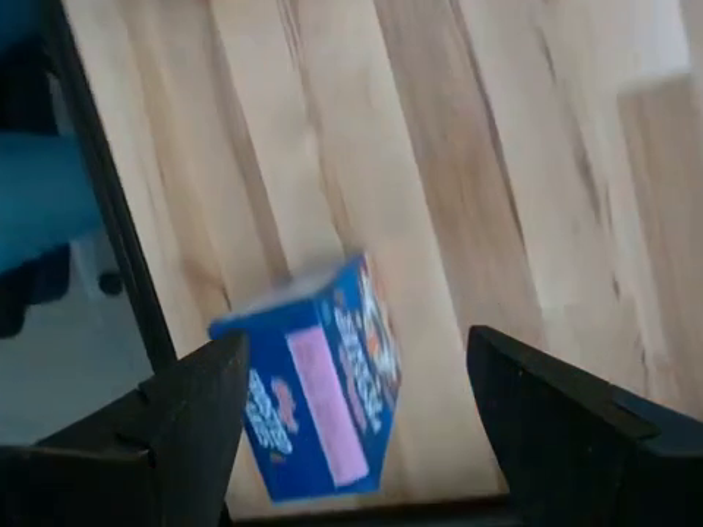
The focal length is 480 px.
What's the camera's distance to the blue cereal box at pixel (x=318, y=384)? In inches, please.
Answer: 6.3in
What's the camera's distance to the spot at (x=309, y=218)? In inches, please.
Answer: 11.0in
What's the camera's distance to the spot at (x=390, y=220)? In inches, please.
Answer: 10.7in
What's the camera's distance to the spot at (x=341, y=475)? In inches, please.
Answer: 6.5in
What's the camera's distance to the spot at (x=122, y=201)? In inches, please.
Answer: 11.8in
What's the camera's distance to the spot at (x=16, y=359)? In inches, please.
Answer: 52.2in
